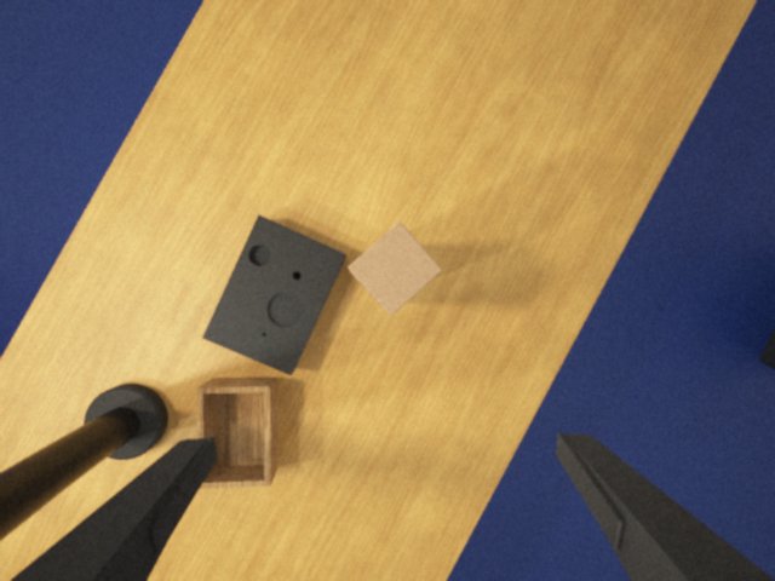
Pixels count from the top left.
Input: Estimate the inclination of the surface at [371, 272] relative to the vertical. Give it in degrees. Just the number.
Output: 90
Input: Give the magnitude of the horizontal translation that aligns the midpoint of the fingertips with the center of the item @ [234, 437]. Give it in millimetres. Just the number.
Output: 206
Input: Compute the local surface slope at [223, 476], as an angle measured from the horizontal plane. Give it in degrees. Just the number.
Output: 89
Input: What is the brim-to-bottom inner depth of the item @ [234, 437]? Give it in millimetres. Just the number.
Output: 41
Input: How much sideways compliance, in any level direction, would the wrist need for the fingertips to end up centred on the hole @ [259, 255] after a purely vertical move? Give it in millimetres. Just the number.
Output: 137
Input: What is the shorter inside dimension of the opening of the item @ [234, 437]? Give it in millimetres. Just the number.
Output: 69
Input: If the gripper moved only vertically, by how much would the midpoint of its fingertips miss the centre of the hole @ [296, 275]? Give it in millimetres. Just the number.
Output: 87
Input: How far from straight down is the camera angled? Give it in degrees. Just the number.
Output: 5
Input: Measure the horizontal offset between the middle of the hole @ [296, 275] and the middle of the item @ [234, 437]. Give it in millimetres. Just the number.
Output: 201
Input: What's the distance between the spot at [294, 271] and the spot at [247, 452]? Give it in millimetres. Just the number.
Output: 240
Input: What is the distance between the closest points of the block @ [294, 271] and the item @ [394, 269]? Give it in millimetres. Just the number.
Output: 14
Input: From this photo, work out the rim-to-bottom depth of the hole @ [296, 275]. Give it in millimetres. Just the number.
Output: 16
